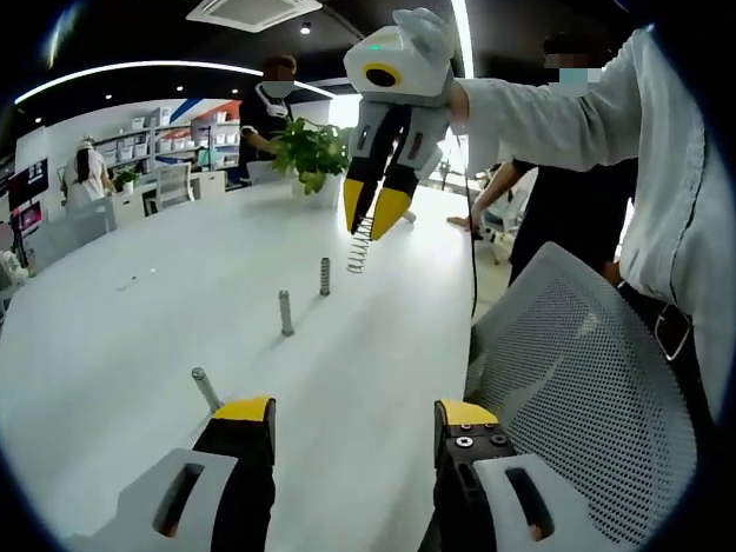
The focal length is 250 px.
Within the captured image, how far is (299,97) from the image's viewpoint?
14.919 ft

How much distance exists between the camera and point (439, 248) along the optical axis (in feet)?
2.015

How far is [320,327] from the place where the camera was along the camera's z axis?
304 millimetres

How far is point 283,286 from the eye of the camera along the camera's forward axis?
1.252 feet

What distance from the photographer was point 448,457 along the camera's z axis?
0.224ft

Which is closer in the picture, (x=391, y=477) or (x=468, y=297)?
(x=391, y=477)

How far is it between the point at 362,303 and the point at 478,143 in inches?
10.53

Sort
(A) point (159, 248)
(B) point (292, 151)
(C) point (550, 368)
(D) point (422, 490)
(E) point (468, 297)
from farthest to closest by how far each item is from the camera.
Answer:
(B) point (292, 151) → (A) point (159, 248) → (E) point (468, 297) → (C) point (550, 368) → (D) point (422, 490)

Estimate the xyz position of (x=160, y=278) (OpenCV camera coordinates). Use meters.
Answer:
(-0.396, -0.001, 0.356)

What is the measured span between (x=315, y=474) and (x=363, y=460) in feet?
0.134

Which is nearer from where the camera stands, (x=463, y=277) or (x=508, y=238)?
(x=463, y=277)

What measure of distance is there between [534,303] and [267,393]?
0.309 meters

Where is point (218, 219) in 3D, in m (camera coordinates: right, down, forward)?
(-0.490, -0.192, 0.701)

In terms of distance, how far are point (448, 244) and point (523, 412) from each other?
0.533m

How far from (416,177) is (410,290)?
0.247m

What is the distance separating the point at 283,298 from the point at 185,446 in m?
0.188

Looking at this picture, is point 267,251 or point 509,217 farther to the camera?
point 509,217

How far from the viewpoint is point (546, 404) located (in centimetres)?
15.7

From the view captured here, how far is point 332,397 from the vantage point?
0.215 metres

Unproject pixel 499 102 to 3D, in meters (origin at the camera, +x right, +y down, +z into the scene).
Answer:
(0.147, -0.194, 0.198)

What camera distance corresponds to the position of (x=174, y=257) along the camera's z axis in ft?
1.439

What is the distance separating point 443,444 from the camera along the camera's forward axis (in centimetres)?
7.7

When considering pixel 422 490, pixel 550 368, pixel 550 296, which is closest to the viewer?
pixel 422 490
